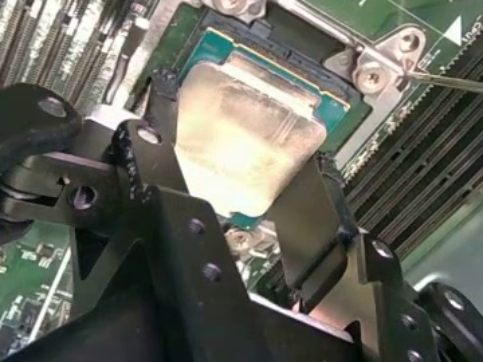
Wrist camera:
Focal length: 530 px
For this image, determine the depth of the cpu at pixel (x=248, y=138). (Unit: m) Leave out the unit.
0.15
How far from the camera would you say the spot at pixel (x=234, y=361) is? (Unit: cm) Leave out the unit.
7
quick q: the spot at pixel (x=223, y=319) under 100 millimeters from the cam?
yes
